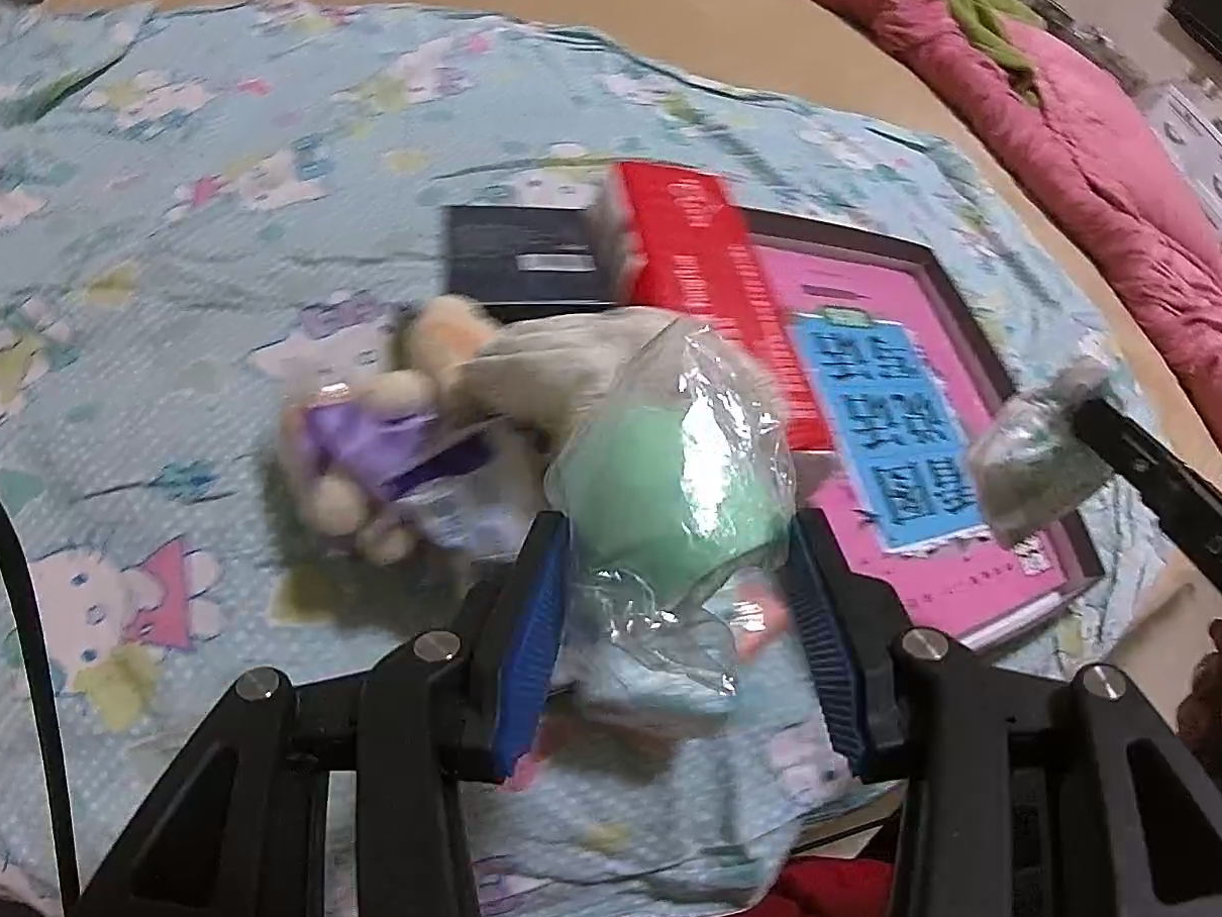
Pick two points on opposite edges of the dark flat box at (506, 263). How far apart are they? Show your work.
True span ≈ 7.1 cm
Opposite edges: (442, 263), (596, 263)
Span in the image = 596 - 442 = 154 px
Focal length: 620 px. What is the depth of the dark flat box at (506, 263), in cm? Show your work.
Distance = focal length * true span / span in the image = 620 * 7.1 / 154 = 28.6 cm
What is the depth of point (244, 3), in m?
0.409
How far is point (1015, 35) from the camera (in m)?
1.041
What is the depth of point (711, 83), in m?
0.602
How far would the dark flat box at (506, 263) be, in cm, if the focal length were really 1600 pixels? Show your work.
Distance = focal length * true span / span in the image = 1600 * 7.1 / 154 = 73.8 cm
